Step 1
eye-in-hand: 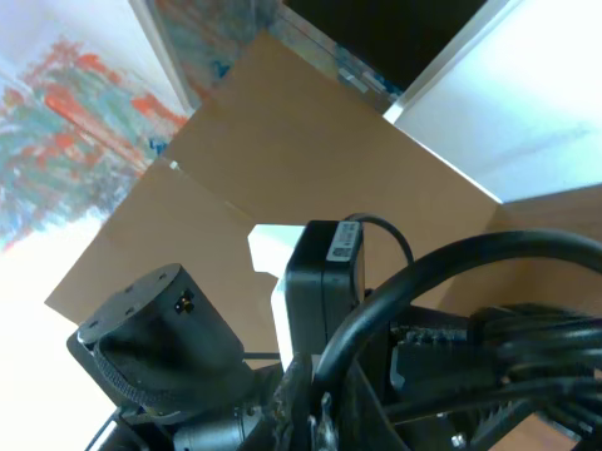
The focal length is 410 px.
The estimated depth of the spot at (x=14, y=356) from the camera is 2.26 m.
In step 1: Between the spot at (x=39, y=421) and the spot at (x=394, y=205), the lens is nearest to the spot at (x=394, y=205).
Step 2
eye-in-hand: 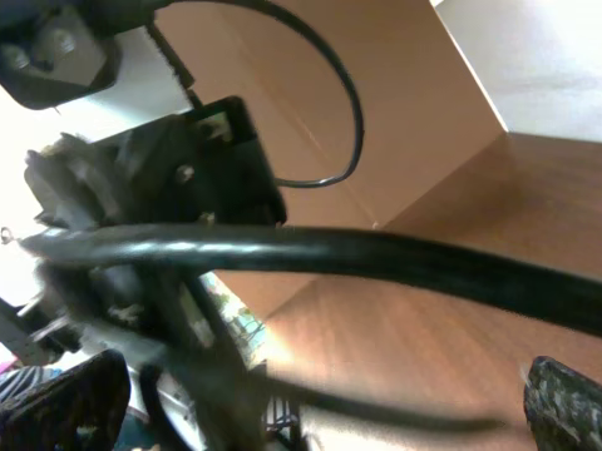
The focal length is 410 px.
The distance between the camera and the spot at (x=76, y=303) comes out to 0.12 m.
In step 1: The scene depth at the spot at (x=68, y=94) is 2.44 m.
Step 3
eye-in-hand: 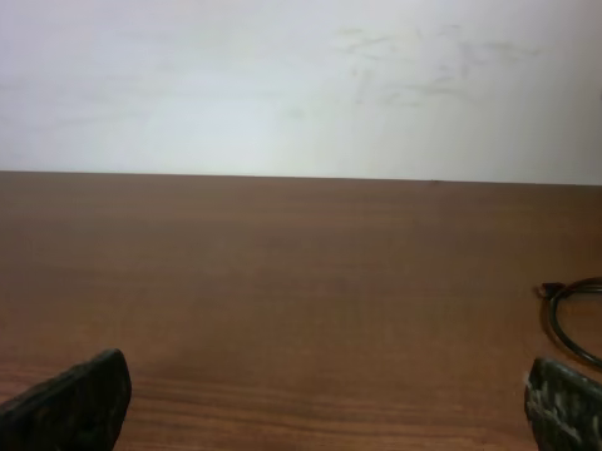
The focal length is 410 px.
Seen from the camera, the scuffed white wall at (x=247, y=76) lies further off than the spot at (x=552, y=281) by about 0.19 m.
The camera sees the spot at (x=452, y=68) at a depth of 0.54 m.
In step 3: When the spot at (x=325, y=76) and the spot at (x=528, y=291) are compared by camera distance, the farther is the spot at (x=325, y=76).
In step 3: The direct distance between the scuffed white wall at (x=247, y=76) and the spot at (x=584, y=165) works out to 0.51 m.
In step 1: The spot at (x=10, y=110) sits 2.41 m from the camera.
